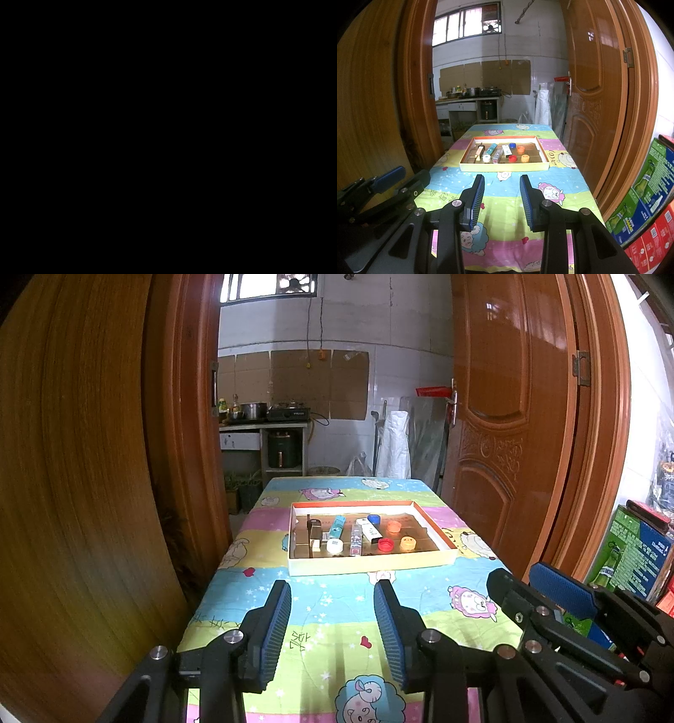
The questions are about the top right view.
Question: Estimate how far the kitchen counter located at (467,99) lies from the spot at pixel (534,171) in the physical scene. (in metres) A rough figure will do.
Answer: 1.72 m

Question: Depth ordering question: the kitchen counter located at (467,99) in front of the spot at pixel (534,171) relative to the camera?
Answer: no

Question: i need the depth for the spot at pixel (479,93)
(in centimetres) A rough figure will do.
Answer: 189 cm

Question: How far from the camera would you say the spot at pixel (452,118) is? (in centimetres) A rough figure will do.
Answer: 209 cm

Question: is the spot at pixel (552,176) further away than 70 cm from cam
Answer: no

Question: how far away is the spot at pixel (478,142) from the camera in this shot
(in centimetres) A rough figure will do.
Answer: 62 cm

